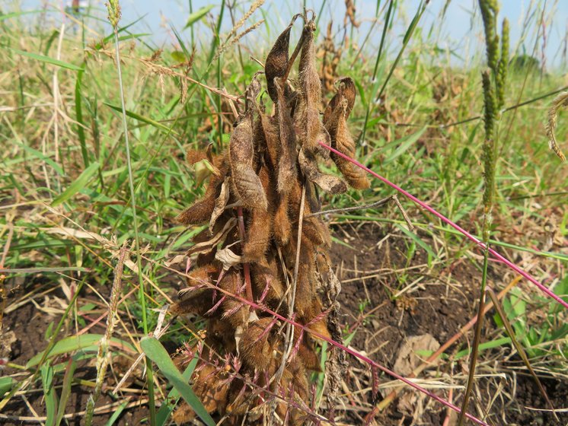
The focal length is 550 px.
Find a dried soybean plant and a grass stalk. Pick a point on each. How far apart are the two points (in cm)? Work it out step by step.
Dried soybean plant: at (269, 248), depth ≈ 26.3 cm
Grass stalk: at (107, 336), depth ≈ 21.8 cm
Gap in the image plane ≈ 7.1 cm
Depth gap = 26.3 - 21.8 = 4.5 cm
Straight-line distance = sqrt(gap in the image plane^2 + depth gap^2) = sqrt(7.1^2 + 4.5^2) = 8.4 cm
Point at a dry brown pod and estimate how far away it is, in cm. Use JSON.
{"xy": [310, 92], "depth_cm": 24.3}
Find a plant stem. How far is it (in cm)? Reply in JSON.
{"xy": [135, 225], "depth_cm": 24.9}
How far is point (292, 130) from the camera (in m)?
0.24
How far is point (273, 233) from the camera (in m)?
0.25
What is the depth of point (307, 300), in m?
0.27
